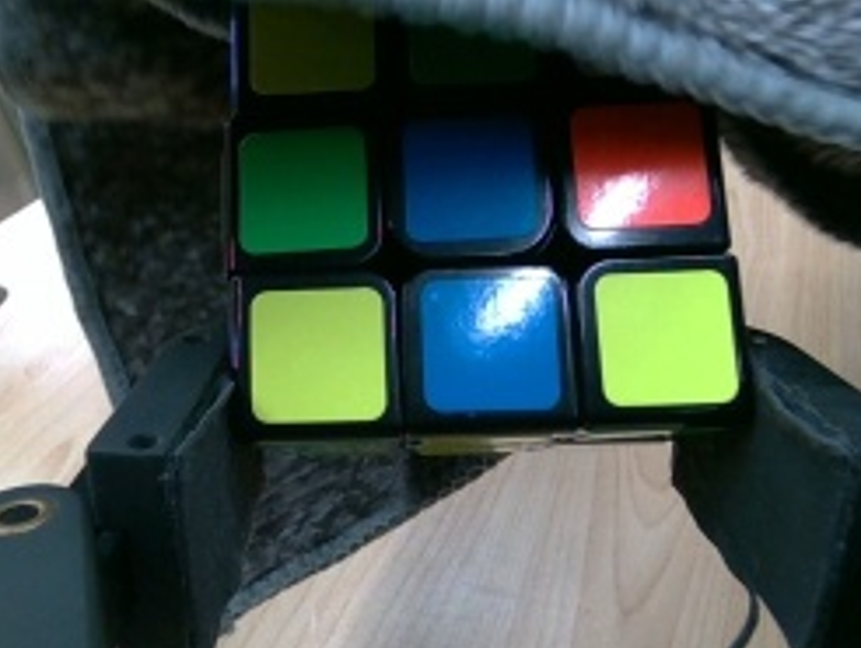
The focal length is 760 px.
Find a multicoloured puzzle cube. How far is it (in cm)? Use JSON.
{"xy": [484, 281], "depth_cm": 8.5}
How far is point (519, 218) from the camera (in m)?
0.086
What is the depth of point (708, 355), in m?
0.083
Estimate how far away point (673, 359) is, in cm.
8.3
